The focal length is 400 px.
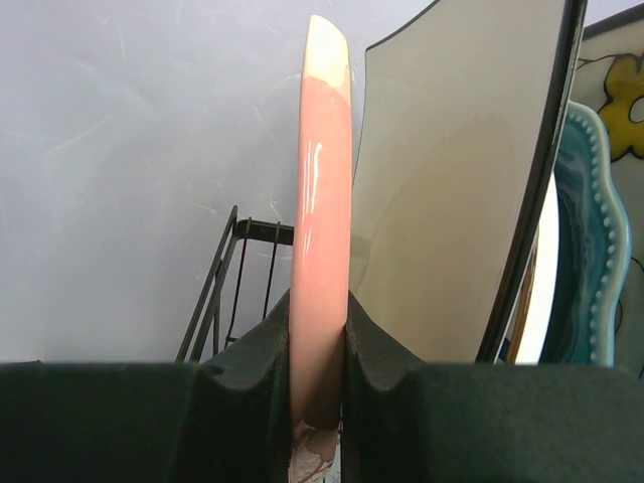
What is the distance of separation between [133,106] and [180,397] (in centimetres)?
32.8

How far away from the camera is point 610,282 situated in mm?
116

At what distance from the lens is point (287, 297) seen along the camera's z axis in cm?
13.0

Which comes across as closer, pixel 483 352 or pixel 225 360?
pixel 225 360

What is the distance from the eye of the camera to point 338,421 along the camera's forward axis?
10.0 centimetres

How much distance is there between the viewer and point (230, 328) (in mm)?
475

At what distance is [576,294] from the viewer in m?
0.125

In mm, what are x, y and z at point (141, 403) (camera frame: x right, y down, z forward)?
(-15, 13, 32)

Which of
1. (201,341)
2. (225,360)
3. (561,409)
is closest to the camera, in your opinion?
(561,409)

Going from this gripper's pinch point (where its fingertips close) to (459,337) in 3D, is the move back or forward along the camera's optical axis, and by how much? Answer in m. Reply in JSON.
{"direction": "back", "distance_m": 0.025}

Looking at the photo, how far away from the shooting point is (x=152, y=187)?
1.146ft

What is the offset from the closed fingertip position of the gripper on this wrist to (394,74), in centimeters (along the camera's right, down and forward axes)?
(3.9, -10.8, 5.6)

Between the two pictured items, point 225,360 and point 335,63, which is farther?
point 335,63

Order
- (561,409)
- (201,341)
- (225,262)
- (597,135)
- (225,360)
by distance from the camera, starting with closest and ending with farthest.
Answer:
1. (561,409)
2. (225,360)
3. (597,135)
4. (201,341)
5. (225,262)

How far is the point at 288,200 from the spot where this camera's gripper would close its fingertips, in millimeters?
258

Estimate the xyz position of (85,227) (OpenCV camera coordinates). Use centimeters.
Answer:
(-21.5, -1.6, 35.4)

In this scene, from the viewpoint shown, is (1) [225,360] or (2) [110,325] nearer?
(1) [225,360]

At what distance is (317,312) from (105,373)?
7.2 cm

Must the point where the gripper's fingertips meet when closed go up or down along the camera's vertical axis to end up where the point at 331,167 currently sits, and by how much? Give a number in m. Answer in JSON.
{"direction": "up", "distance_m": 0.040}

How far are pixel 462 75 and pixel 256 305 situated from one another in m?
0.380

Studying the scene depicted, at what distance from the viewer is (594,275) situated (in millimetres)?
121

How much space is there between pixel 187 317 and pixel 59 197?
185 mm

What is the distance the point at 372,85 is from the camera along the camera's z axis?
24.0cm

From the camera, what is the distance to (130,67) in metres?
0.291

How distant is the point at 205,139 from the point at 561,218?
0.931 ft

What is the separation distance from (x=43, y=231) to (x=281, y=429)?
365 mm

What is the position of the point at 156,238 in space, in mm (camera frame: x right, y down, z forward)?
(-160, -7, 381)
